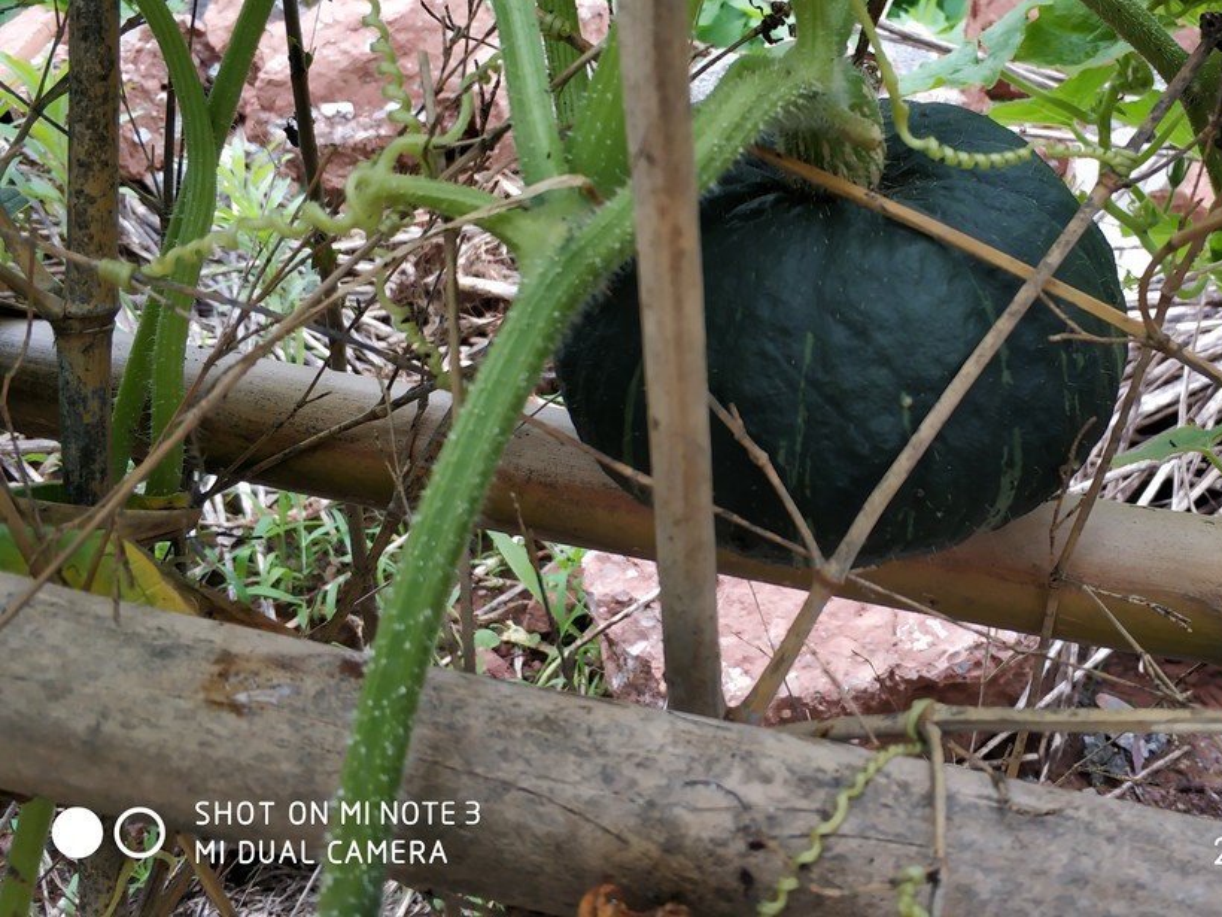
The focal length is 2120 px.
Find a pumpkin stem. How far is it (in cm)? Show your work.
Location: (836, 127)
Edge pixels: (811, 87), (871, 188)
Size in the image = sqrt((871 - 811)^2 + (188 - 87)^2) = 117 px
Real size ≈ 3.2 cm
Depth = focal length * real size / size in the image = 2120 * 3.2 / 117 = 58.0 cm
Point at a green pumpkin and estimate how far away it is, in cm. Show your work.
Location: (872, 348)
Edge pixels: (564, 391), (1124, 303)
Size in the image = sqrt((1124 - 564)^2 + (391 - 303)^2) = 567 px
Real size ≈ 16.0 cm
Depth = focal length * real size / size in the image = 2120 * 16.0 / 567 = 59.8 cm
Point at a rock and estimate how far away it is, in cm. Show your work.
Location: (829, 659)
Edge pixels: (595, 618), (1029, 676)
Size in the image = sqrt((1029 - 595)^2 + (676 - 618)^2) = 438 px
Real size ≈ 19.4 cm
Depth = focal length * real size / size in the image = 2120 * 19.4 / 438 = 93.9 cm
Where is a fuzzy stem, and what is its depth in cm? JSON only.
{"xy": [206, 166], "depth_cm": 65.9}
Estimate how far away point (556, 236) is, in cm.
51.5
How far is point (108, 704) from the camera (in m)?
0.473
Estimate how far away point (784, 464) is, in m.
0.596
